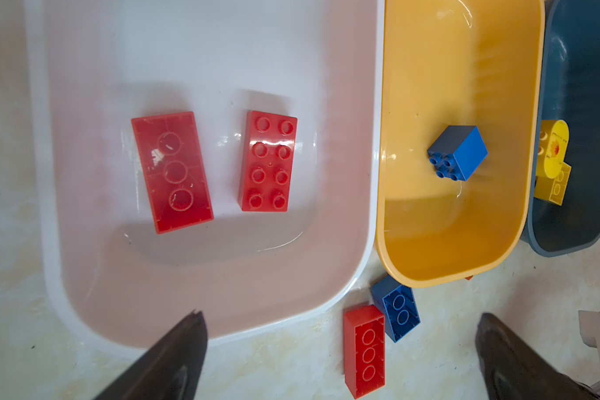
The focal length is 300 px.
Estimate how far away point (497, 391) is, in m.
0.083
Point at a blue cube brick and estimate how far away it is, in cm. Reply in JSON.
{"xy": [457, 152], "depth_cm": 26.5}
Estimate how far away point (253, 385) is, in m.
0.238
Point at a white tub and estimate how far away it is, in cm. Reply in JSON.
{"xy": [38, 128], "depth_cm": 11.7}
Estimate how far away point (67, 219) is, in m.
0.131
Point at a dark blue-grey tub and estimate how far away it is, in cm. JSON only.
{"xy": [586, 60], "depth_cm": 35.7}
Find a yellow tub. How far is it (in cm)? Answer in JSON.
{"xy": [450, 13], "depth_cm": 28.5}
